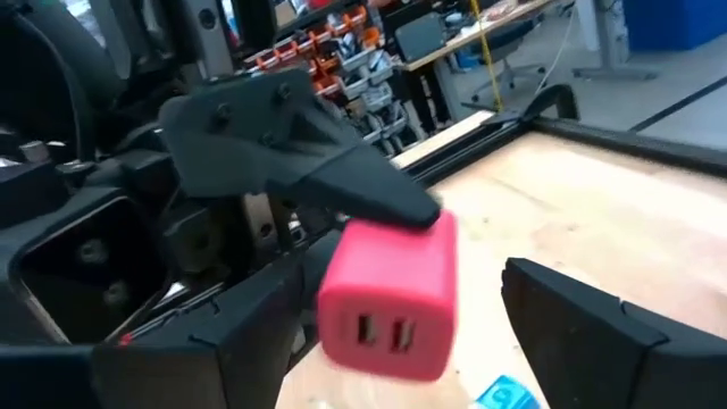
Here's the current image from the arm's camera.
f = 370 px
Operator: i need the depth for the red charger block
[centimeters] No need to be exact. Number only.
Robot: 8
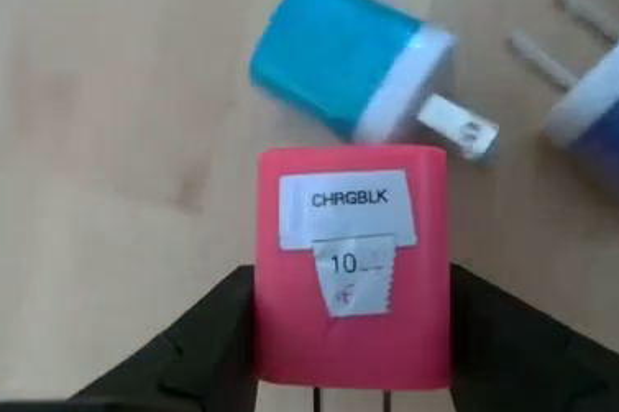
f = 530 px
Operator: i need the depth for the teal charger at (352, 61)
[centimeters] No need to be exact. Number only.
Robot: 11
